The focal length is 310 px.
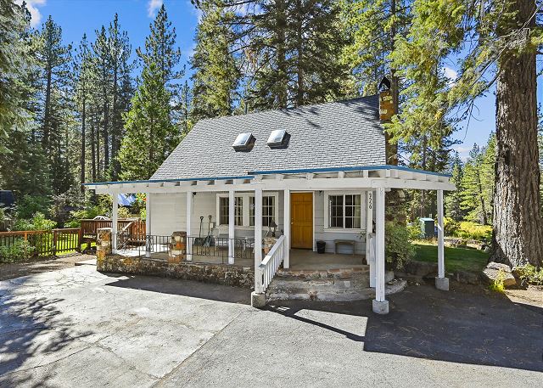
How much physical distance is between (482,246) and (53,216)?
85.1 ft

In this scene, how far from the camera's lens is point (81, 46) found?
2809cm

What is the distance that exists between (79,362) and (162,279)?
4729 millimetres

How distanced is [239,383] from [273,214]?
766 cm

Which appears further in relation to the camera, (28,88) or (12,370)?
(28,88)

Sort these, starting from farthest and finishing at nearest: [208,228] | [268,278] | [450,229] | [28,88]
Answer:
1. [450,229]
2. [28,88]
3. [208,228]
4. [268,278]

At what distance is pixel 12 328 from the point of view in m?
5.60

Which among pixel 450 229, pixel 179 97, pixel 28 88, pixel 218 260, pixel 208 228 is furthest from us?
pixel 179 97

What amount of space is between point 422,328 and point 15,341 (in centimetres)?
703

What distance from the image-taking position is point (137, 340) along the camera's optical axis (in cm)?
513

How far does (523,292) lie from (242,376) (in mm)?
7581

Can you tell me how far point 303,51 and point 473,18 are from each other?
10533 millimetres

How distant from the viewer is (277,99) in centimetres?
1881

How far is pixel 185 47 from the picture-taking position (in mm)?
24750

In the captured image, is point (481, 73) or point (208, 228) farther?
point (208, 228)

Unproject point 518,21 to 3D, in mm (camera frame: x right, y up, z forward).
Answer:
(6608, 4602, 8203)

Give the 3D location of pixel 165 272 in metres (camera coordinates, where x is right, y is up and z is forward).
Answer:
(-3.25, -2.38, 9.36)

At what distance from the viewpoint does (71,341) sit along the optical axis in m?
5.07

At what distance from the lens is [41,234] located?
498 inches

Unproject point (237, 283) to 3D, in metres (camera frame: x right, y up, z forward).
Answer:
(-0.93, -2.40, 8.28)

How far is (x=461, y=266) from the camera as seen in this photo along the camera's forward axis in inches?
358

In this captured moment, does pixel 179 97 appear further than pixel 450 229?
Yes

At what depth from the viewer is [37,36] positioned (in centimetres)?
2425
